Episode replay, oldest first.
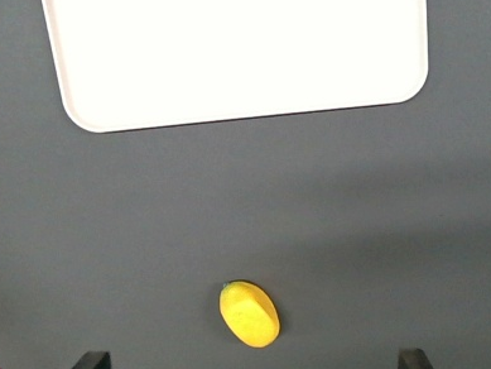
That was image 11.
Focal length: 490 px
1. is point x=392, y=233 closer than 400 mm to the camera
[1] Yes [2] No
[2] No
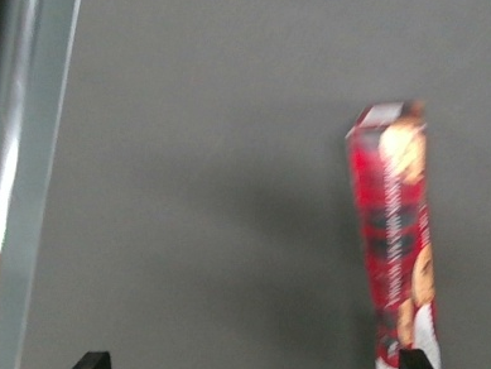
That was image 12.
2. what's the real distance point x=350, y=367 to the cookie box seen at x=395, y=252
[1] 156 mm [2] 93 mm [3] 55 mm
[1] 156 mm
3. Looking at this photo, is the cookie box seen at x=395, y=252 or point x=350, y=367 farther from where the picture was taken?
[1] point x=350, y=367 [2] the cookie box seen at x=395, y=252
[1] point x=350, y=367
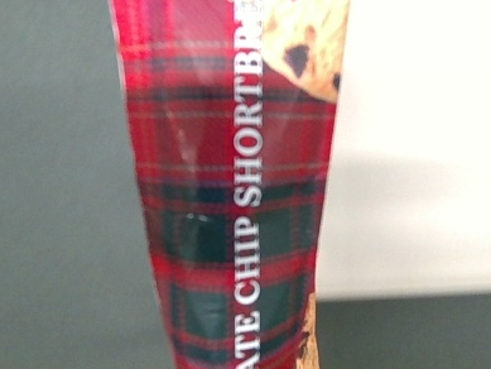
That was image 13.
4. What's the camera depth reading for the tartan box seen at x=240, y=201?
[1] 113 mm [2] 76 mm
[2] 76 mm
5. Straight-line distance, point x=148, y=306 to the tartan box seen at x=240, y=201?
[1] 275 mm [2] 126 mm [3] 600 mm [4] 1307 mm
[1] 275 mm
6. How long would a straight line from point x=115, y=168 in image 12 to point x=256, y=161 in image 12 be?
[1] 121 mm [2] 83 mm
[1] 121 mm
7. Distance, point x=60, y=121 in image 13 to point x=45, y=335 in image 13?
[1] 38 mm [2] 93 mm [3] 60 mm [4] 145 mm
[4] 145 mm
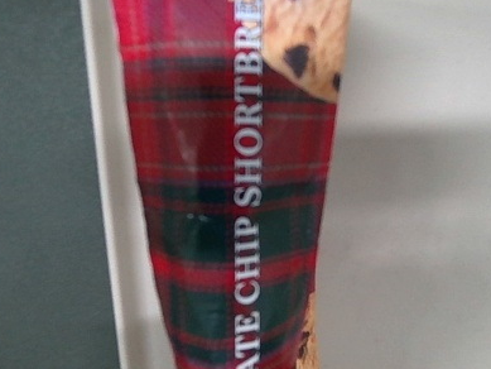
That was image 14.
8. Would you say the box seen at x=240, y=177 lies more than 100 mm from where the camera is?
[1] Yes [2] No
[2] No
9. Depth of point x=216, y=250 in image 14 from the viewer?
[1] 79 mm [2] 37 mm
[1] 79 mm
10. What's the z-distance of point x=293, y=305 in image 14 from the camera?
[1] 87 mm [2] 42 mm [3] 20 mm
[1] 87 mm
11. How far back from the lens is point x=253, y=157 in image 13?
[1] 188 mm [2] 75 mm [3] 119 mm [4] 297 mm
[2] 75 mm
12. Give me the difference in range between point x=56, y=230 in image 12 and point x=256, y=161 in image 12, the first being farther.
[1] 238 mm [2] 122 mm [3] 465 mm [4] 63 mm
[4] 63 mm
